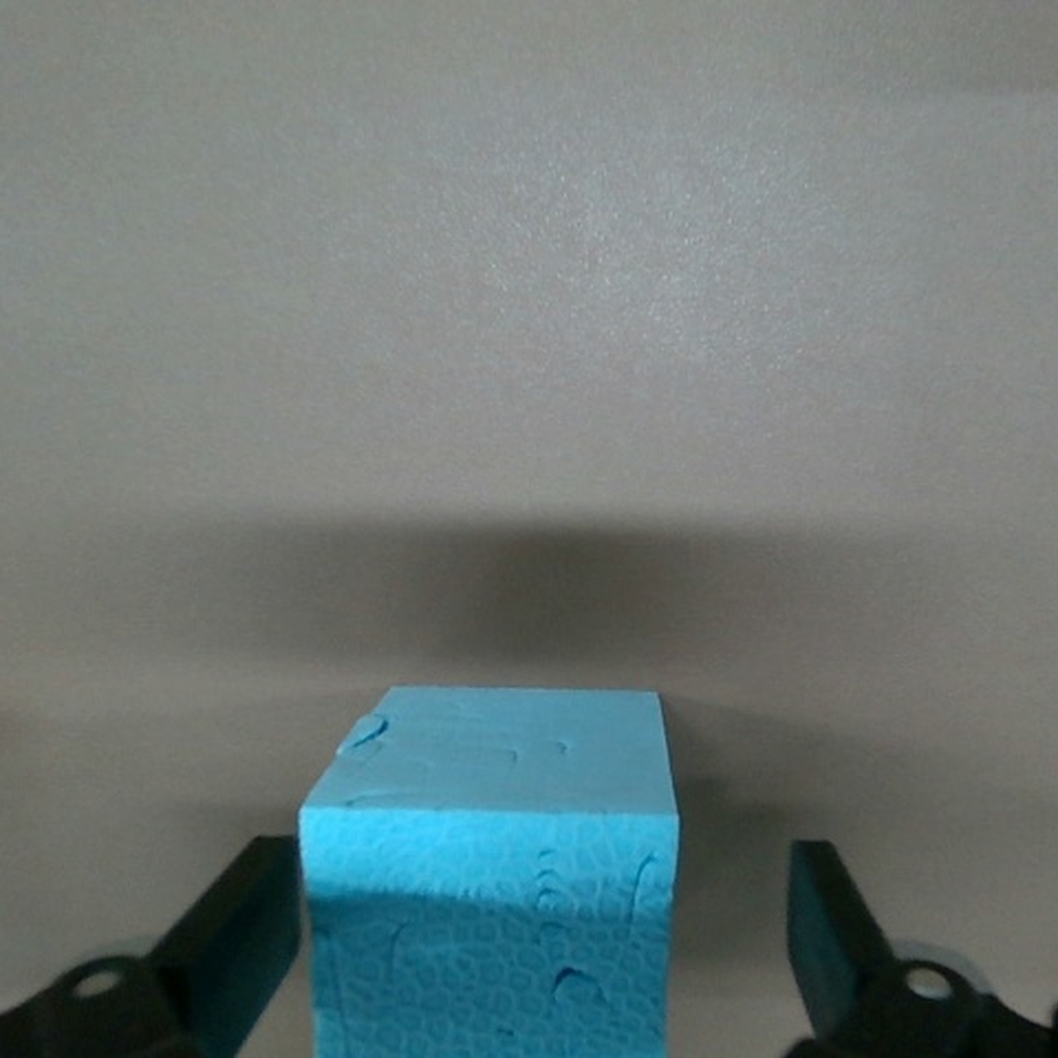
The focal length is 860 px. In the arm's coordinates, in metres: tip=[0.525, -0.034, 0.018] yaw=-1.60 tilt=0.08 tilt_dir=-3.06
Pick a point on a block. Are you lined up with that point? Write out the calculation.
Block: pixel (494, 860)
Where the gripper would land: (546, 861)
Offset right in the image ≈ -0.005 m
Offset up in the image ≈ 0.017 m
Image right, in the arm's axes = (cos(yaw), sin(yaw)) = (cos(-1.60), sin(-1.60)) = (-0.029, -1.000)
Image up, in the arm's axes = (-sin(yaw), cos(yaw)) = (1.000, -0.029)
Move = offset right × image right + offset up × image up = -0.005 × (-0.029, -1.000) + 0.017 × (1.000, -0.029) = (0.017, 0.005) m
New position = tip + move = (0.525, -0.034) + (0.017, 0.005) = (0.542, -0.029) m
Length of the move = √(0.017² + 0.005²) = 0.018 m
Lined up (within 0.02 m)? 0.018 < 0.02, so yes
